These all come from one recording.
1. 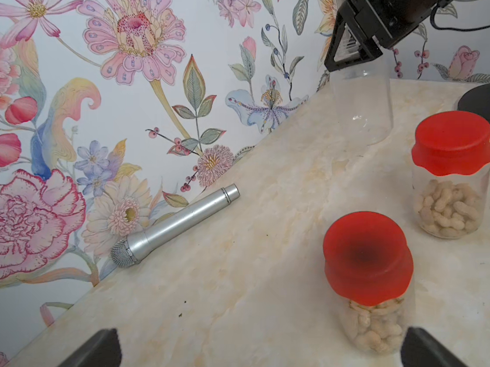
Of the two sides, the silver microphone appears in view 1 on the left.
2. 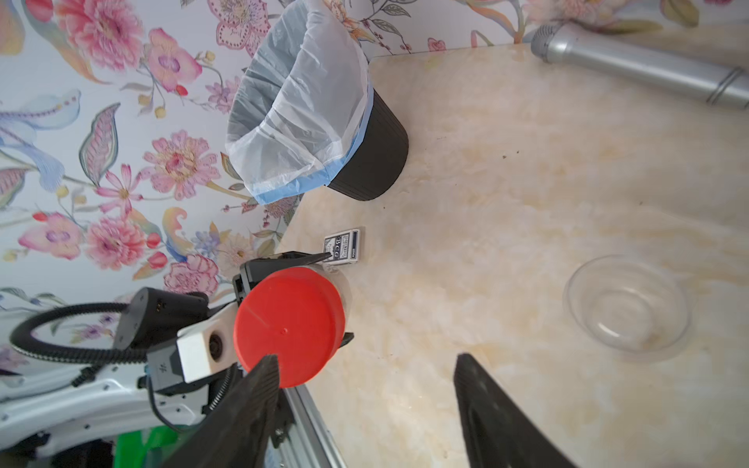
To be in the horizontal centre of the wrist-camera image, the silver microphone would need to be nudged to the left.
